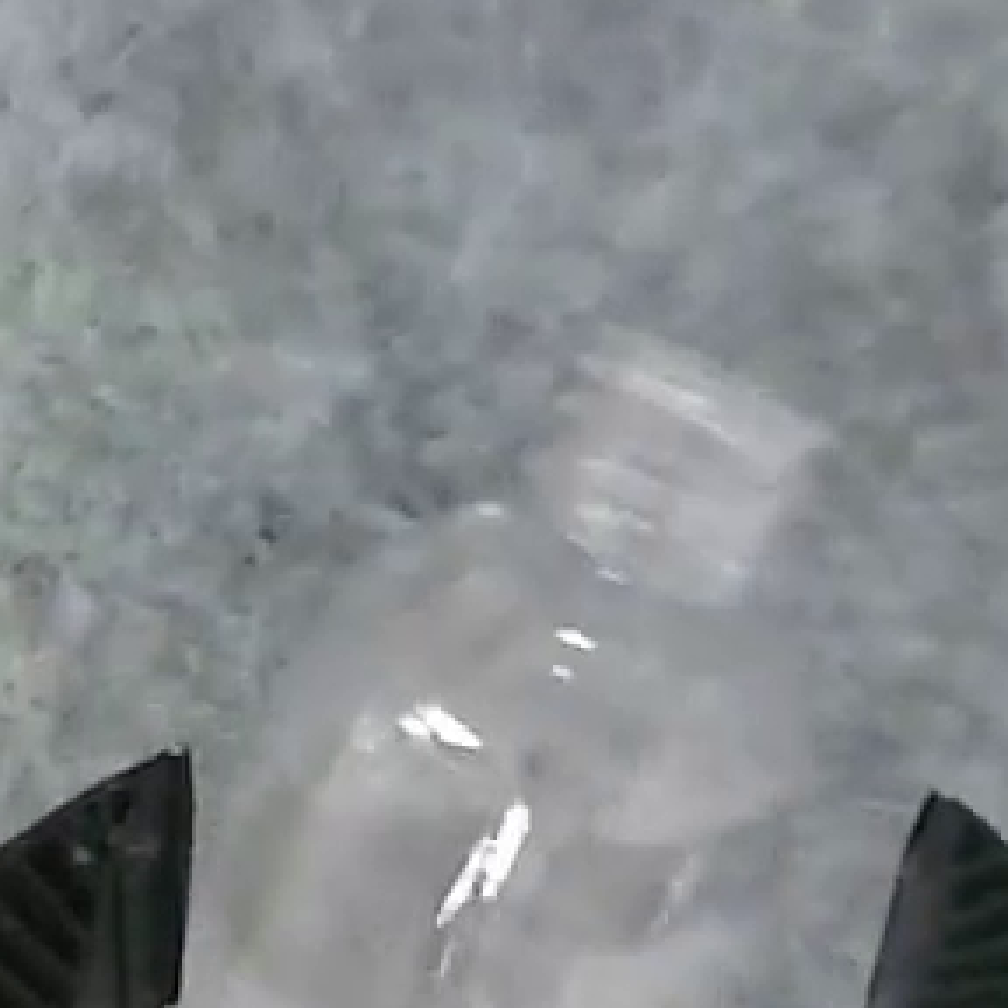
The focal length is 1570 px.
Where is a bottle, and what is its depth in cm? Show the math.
Location: (456, 943)
Endpoints: (228, 806), (695, 1006)
Size in the image = √((695 - 228)² + (1006 - 806)²) = 508 px
Actual size ≈ 5.2 cm
Depth = focal length × actual size / size in the image = 1570 × 5.2 / 508 = 16.1 cm
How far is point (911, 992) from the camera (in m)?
0.107
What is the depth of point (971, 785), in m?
0.155
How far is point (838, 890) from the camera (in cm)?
15.7
